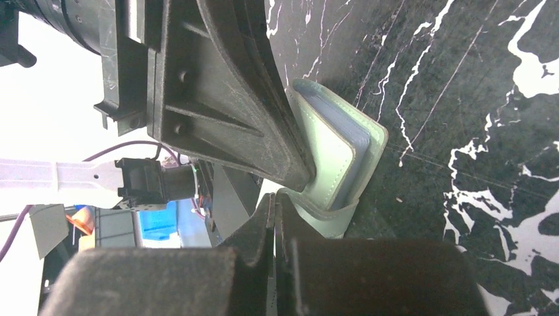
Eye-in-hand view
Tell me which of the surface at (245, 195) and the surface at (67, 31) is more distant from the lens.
The surface at (245, 195), it's more distant.

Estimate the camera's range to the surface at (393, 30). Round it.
Close to 0.13 metres.

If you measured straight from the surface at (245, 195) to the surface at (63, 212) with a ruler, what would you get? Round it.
The distance is about 1.08 metres.

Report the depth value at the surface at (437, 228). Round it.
Close to 0.12 metres.

